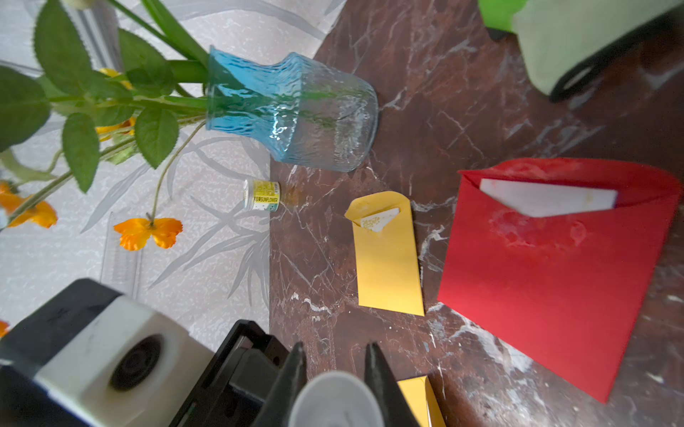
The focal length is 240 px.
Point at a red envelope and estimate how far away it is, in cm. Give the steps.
Location: (549, 280)
Opposite edges: (512, 345), (579, 159)
Size in pixels = √((579 − 512)² + (345 − 159)²) = 198 px
Actual size ≈ 12.2 cm
Depth = focal length × actual size ÷ size in pixels = 240 × 12.2 ÷ 198 = 14.8 cm
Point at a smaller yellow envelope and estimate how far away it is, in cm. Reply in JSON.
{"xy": [388, 274], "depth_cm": 28.2}
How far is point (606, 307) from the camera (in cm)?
13.3
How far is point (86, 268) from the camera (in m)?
0.583
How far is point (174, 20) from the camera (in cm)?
21.3
